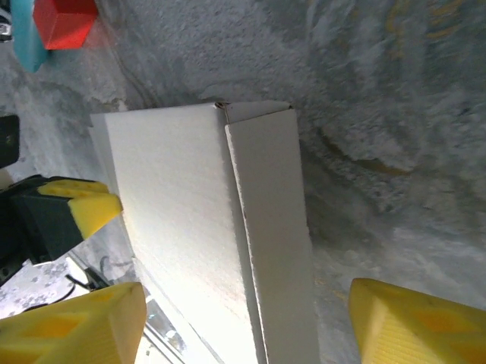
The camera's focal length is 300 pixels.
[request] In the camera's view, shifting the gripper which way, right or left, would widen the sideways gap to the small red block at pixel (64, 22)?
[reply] right
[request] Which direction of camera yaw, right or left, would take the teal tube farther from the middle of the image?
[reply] right
